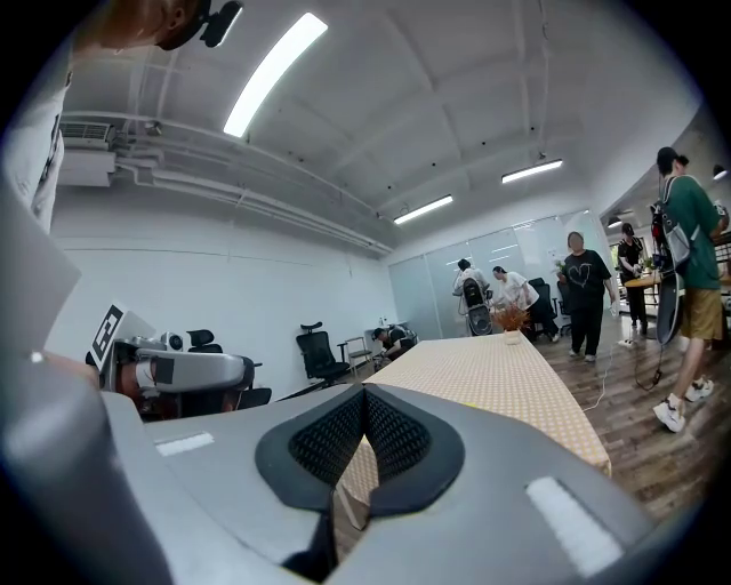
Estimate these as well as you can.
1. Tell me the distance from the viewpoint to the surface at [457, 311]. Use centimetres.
368.6 centimetres.
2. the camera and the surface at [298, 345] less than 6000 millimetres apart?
Yes.
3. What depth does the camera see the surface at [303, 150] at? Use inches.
86.5 inches.
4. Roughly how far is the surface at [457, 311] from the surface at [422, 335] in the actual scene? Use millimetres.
1063 millimetres.
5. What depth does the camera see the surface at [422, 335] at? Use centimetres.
418.2 centimetres.
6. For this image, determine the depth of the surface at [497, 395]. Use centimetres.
41.5 centimetres.
